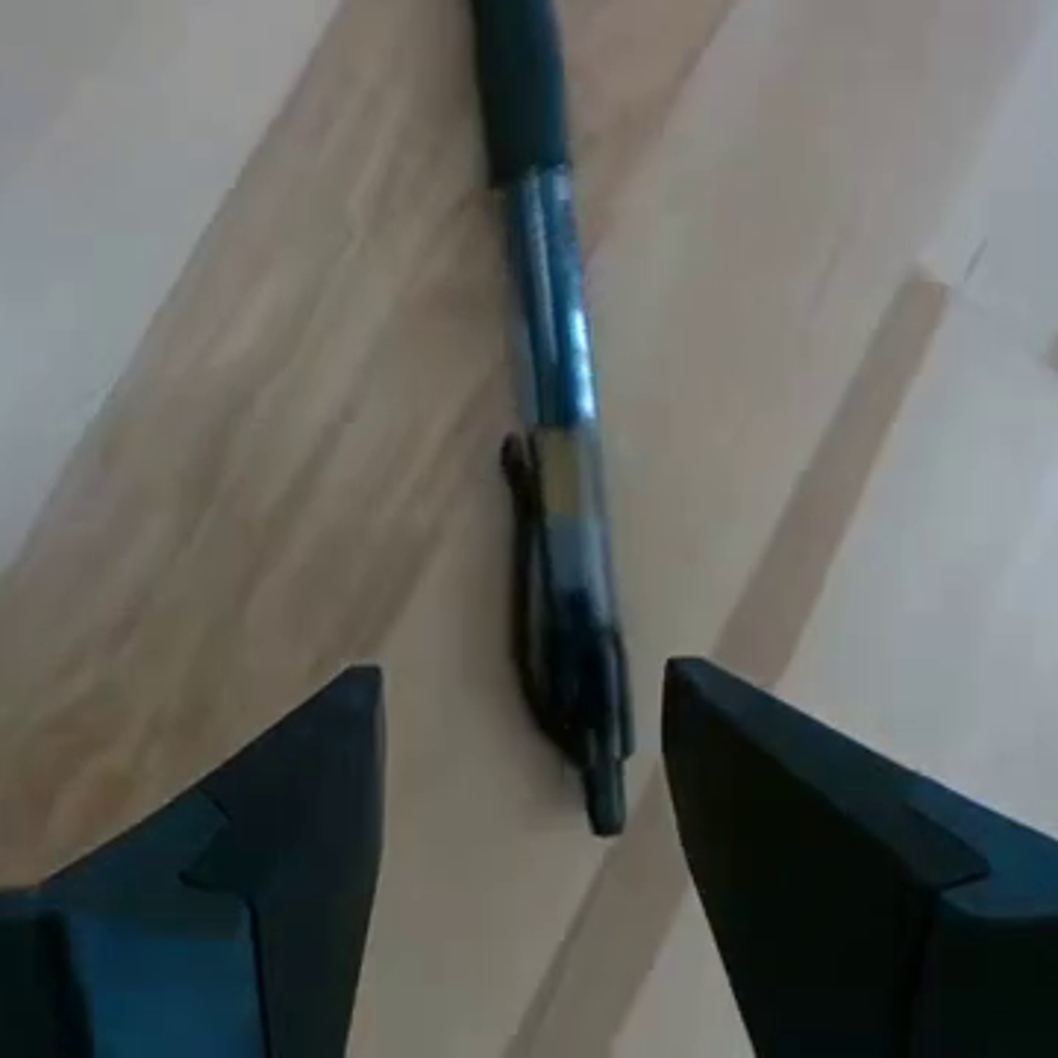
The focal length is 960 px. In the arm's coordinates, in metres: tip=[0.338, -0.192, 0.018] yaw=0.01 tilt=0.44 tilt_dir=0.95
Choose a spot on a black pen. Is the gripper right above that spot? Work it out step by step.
Black pen: at (571, 650)
Spot straight below the gripper: (467, 679)
Error right in the picture ~ 0.013 m
Error up in the picture ~ 0.004 m
Picture right, in the arm's axes = (cos(yaw), sin(yaw)) = (cos(0.01), sin(0.01)) = (1.000, 0.010)
Picture up, in the arm's axes = (-sin(yaw), cos(yaw)) = (-0.010, 1.000)
Move = error right * picture right + error up * picture up = 0.013 * (1.000, 0.010) + 0.004 * (-0.010, 1.000) = (0.013, 0.004) m
New position = tip + move = (0.338, -0.192) + (0.013, 0.004) = (0.351, -0.188) m
Distance to move = sqrt(0.013**2 + 0.004**2) = 0.014 m
Lined up (within 0.02 m)? 0.014 < 0.02, so yes
